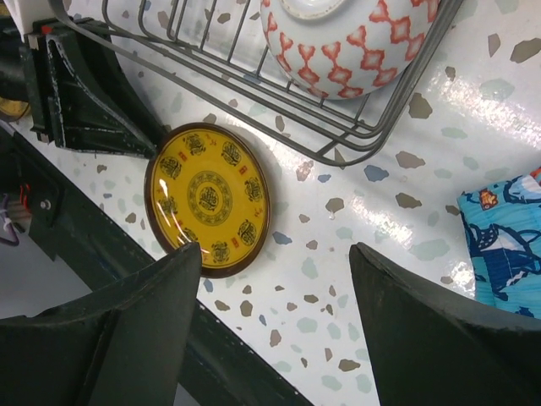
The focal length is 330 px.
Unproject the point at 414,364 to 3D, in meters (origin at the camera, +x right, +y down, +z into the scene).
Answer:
(0.033, 0.038, 0.079)

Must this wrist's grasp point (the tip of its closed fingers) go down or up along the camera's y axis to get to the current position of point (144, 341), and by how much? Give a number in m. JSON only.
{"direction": "down", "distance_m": 0.017}

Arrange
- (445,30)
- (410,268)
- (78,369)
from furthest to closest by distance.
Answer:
(410,268) → (445,30) → (78,369)

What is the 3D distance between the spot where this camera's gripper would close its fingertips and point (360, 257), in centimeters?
4.0

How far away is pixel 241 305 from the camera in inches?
13.48

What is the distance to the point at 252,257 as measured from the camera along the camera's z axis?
30.9 cm

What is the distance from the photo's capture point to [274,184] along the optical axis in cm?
30.2

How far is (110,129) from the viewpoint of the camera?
305 millimetres

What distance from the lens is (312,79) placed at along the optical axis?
0.213 meters

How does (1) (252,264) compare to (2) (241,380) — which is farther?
(2) (241,380)

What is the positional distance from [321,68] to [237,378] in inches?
12.56

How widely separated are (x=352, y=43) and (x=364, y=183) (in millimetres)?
112

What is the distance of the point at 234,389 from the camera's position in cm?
36.1

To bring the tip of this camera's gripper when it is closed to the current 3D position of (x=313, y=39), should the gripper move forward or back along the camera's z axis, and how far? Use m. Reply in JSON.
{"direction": "forward", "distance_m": 0.042}

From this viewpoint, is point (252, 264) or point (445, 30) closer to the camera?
point (445, 30)

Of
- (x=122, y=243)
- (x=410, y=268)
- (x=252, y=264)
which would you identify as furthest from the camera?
(x=122, y=243)

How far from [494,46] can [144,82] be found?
0.315 metres

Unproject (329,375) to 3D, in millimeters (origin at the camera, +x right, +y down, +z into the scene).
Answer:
(49, 157, 310)

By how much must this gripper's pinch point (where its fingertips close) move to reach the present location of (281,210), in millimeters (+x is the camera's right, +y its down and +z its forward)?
(6, -16, 154)

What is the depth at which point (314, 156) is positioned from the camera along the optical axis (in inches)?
9.46

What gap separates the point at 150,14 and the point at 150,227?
0.225 m

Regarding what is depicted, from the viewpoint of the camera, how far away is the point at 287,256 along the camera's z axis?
1.012 ft

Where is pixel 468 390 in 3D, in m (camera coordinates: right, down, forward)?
(0.036, 0.034, 0.061)

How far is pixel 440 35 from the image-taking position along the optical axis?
0.221 m

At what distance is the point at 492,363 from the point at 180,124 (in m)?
0.333

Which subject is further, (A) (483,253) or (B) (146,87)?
(B) (146,87)

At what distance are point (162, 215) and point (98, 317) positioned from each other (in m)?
0.307
